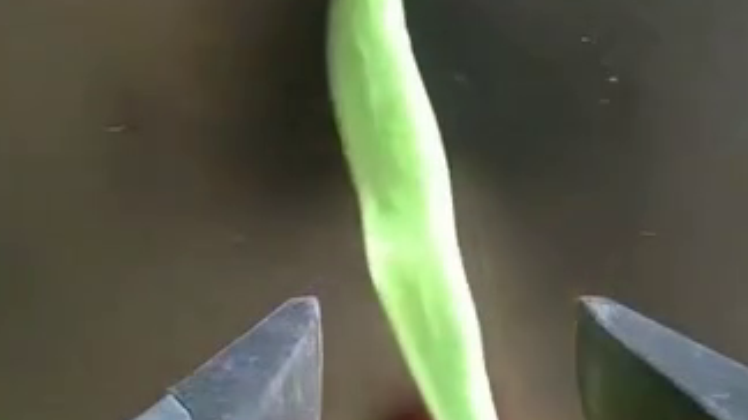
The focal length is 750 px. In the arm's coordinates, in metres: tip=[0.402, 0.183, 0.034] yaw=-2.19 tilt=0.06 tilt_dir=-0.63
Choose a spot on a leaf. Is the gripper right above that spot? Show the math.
Leaf: pixel (414, 225)
Going straight down, the gripper lands at: (455, 276)
Offset right in the image ≈ -0.008 m
Offset up in the image ≈ 0.009 m
Image right, in the arm's axes = (cos(yaw), sin(yaw)) = (cos(-2.19), sin(-2.19)) = (-0.580, -0.814)
Image up, in the arm's axes = (-sin(yaw), cos(yaw)) = (0.814, -0.580)
Move = offset right × image right + offset up × image up = -0.008 × (-0.580, -0.814) + 0.009 × (0.814, -0.580) = (0.012, 0.001) m
Target = tip + move = (0.402, 0.183) + (0.012, 0.001) = (0.414, 0.184) m
Length of the move = √(0.012² + 0.001²) = 0.012 m
Lined up (within 0.02 m)? 0.012 < 0.02, so yes
